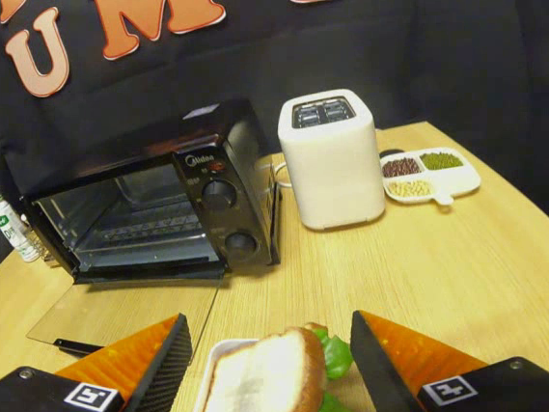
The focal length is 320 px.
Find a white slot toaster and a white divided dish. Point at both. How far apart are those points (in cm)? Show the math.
White slot toaster: pixel (326, 125), depth ≈ 35.2 cm
White divided dish: pixel (451, 180), depth ≈ 40.4 cm
Gap in the image plane ≈ 21.1 cm
Depth gap = 40.4 - 35.2 = 5.2 cm
Total distance = √(gap in the image plane² + depth gap²) = √(21.1² + 5.2²) = 21.7 cm
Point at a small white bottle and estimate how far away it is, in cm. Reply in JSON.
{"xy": [9, 222], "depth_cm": 51.6}
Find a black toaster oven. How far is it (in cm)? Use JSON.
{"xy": [159, 209], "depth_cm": 50.7}
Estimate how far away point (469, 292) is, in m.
0.249
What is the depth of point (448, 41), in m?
0.588
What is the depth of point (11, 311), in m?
0.403
